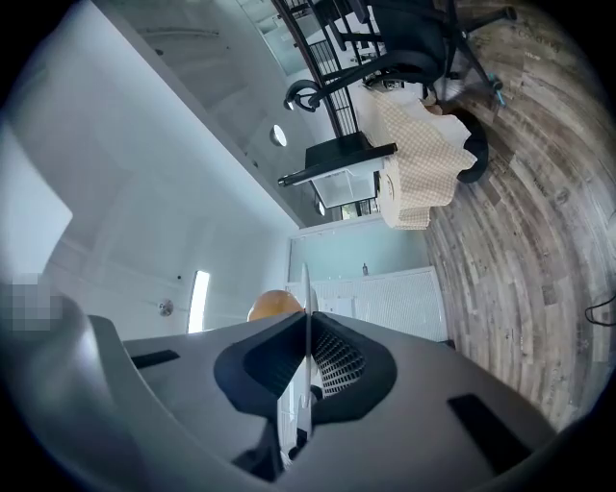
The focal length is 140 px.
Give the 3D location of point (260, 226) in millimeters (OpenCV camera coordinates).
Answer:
(-1073, -342, 3032)

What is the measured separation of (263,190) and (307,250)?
132.1 cm

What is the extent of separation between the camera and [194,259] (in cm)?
220.8

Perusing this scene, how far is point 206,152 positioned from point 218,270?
2.120 metres

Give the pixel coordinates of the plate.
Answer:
(306, 287)

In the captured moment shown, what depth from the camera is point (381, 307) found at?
185.8cm

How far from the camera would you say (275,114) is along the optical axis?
10.448ft

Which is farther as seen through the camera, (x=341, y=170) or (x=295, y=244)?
(x=295, y=244)

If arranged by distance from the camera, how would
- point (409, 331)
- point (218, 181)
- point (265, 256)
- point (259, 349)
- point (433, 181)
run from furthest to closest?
point (265, 256) → point (218, 181) → point (409, 331) → point (433, 181) → point (259, 349)

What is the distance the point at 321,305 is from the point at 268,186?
2033 mm

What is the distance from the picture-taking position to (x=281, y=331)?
0.076 meters

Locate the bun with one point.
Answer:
(273, 306)

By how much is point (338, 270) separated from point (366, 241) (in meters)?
0.689

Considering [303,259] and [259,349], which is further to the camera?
[303,259]

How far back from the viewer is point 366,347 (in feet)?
0.199

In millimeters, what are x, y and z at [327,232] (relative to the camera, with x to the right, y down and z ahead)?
(334, -192, 2747)

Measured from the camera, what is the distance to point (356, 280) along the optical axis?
7.101 ft

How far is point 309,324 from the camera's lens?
3.95 inches

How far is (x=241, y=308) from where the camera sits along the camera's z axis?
285.2 cm
